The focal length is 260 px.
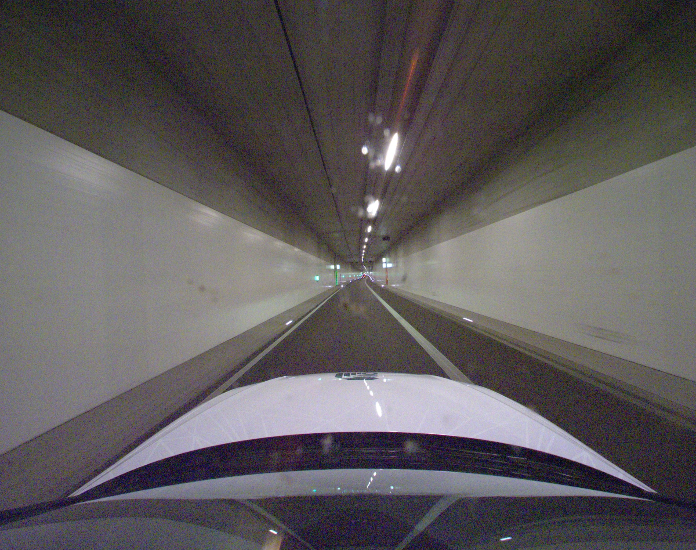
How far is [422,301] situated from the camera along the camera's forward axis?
15028 millimetres

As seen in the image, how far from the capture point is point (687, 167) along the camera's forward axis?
133 inches

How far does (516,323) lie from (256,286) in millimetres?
7666

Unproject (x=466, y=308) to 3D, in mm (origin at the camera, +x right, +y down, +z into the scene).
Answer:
(4479, 1385, 10264)

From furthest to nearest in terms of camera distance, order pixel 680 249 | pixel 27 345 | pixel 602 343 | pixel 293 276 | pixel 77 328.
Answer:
1. pixel 293 276
2. pixel 602 343
3. pixel 680 249
4. pixel 77 328
5. pixel 27 345

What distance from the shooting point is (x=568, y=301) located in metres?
5.41

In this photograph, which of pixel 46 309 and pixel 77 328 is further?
pixel 77 328

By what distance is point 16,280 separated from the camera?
7.94 feet

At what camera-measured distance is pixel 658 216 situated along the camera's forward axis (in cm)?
374

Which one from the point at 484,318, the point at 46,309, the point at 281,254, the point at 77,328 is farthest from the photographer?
the point at 281,254

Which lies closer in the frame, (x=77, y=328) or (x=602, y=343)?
(x=77, y=328)

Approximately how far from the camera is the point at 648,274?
12.8ft

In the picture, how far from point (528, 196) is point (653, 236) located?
9.98 ft

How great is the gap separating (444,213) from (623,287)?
29.3ft

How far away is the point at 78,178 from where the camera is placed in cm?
299

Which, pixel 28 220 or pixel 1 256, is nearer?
pixel 1 256

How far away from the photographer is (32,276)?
254cm

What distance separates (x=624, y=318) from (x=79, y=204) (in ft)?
25.8

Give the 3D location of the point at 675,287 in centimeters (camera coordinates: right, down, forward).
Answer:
(445, 19, 359)

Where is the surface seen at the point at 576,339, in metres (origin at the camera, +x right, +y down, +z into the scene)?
(4.48, 1.29, 5.21)

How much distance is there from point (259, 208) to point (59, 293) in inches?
251

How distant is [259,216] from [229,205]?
6.46 ft

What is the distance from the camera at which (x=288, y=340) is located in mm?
6399
